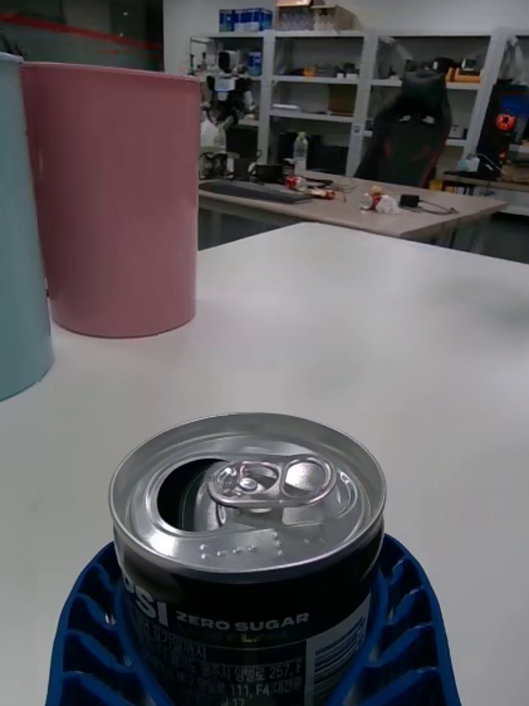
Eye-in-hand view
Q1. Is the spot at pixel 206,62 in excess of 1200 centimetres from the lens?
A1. Nope

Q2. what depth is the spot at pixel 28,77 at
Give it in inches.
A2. Maybe 14.8 inches.

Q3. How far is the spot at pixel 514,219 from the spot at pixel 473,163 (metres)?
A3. Best guess: 3.221 metres.

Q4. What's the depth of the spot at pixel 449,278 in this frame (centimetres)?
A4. That's 73.6 centimetres.

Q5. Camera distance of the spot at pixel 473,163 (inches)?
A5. Maybe 131.2 inches.

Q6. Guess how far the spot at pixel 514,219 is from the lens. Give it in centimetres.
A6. About 607.5 centimetres from the camera.

